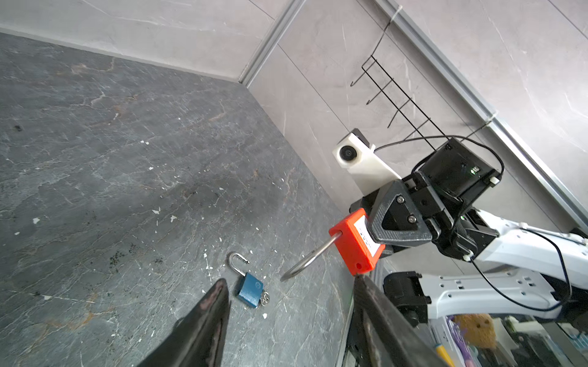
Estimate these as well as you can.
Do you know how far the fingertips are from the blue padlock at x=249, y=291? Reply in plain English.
From the end effector fingertips to the blue padlock at x=249, y=291 it is 10.3 in.

